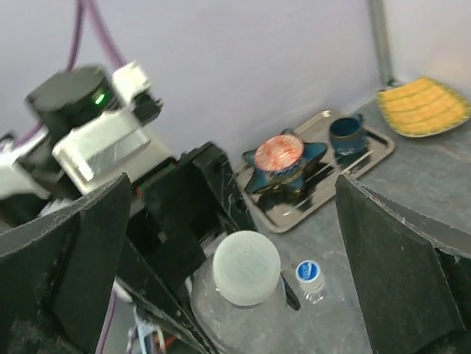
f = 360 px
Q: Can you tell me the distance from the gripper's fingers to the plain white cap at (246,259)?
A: 4.2 cm
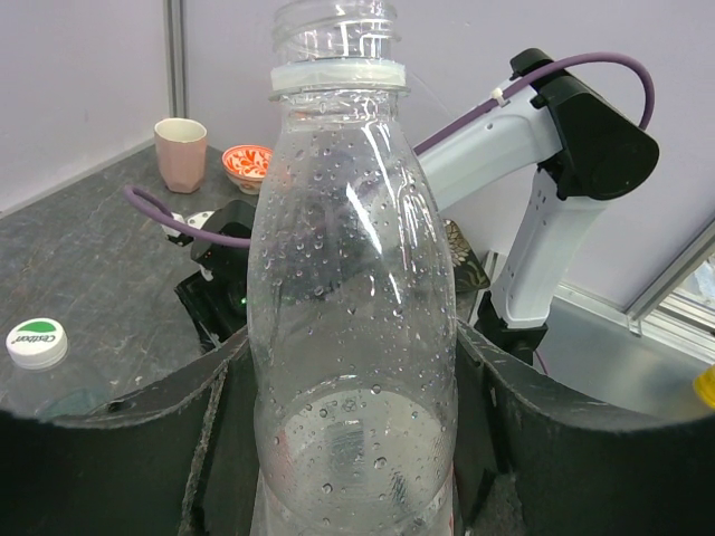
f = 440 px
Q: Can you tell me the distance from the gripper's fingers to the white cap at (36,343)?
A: 25.4 cm
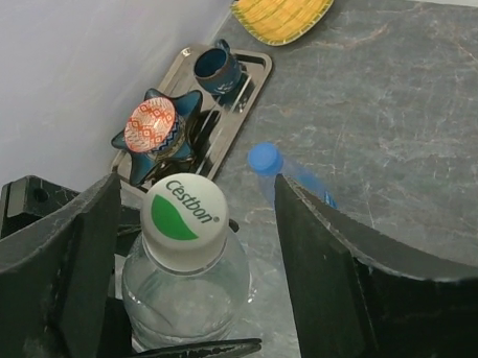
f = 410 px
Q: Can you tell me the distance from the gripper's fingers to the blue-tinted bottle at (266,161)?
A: 27.6 cm
